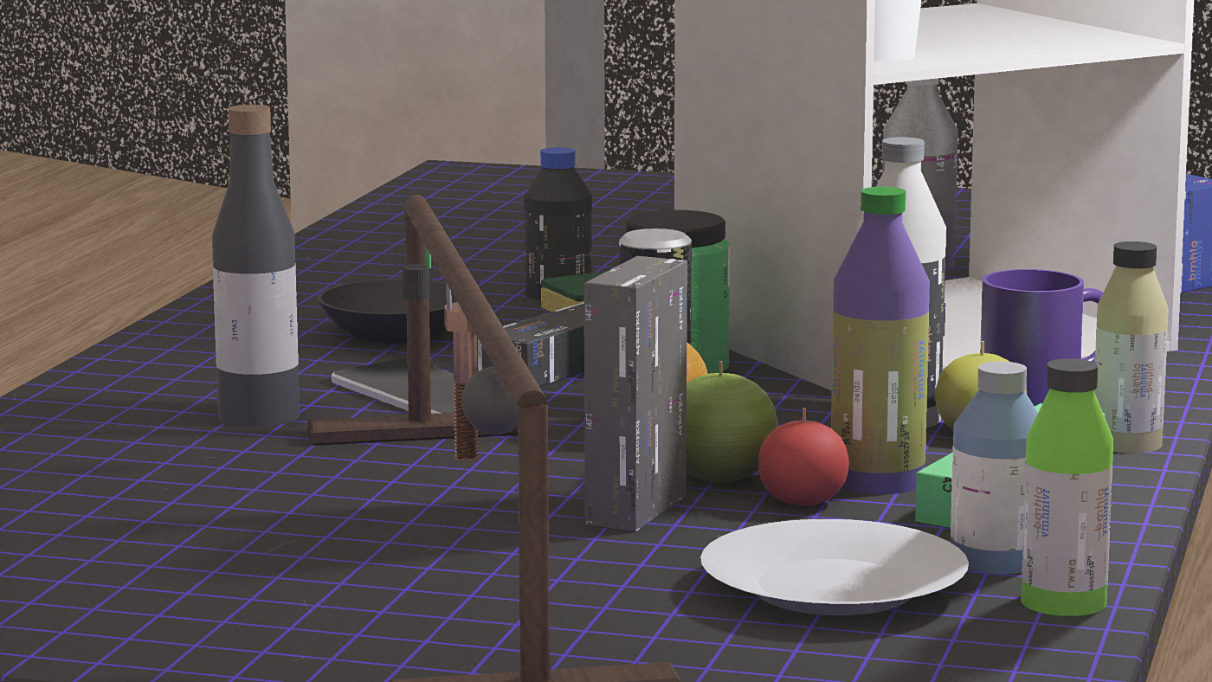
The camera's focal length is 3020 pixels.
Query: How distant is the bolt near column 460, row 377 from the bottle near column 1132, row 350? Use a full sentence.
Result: The distance from the bottle near column 1132, row 350 to the bolt near column 460, row 377 is 0.48 metres.
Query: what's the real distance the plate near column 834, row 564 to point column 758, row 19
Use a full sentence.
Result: The actual distance between the plate near column 834, row 564 and point column 758, row 19 is close to 0.59 metres.
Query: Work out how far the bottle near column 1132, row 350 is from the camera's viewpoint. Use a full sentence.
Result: The image puts the bottle near column 1132, row 350 at a depth of 2.12 metres.
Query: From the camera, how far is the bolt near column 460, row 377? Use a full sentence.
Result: The z-distance from the camera to the bolt near column 460, row 377 is 1.99 metres.
